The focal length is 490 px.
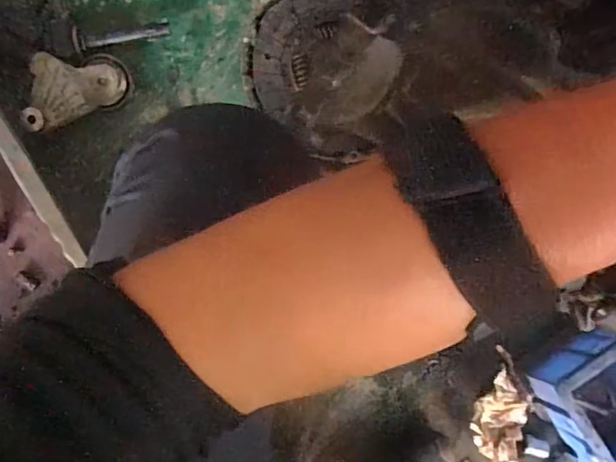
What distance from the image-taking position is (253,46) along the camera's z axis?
62.8 cm

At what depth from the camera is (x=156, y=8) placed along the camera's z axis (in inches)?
24.95

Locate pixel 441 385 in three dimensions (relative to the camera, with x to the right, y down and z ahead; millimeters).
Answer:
(175, 211, 698)

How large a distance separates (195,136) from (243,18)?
17.7 cm

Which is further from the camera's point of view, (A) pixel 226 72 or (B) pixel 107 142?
(A) pixel 226 72

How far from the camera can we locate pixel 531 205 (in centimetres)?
13.5

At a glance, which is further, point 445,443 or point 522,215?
point 445,443

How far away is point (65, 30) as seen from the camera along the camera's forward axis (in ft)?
1.928

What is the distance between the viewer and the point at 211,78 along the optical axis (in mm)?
658

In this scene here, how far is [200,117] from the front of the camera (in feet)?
2.092

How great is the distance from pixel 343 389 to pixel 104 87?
0.511m

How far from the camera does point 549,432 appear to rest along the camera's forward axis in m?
0.709

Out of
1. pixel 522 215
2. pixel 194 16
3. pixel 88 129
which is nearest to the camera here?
pixel 522 215

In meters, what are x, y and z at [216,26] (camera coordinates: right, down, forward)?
(-0.127, -0.275, 0.659)

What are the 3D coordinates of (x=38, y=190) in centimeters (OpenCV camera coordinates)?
(-30.0, -4.5, 50.7)

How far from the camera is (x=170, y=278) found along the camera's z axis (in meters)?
0.147

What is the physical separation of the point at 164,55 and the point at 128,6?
80 mm

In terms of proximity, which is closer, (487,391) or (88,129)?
(88,129)

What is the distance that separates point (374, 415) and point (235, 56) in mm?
524

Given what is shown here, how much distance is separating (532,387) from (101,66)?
0.703 metres

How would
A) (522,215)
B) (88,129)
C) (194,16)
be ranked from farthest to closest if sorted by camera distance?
(194,16), (88,129), (522,215)

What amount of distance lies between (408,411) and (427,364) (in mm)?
69

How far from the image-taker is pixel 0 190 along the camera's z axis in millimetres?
584
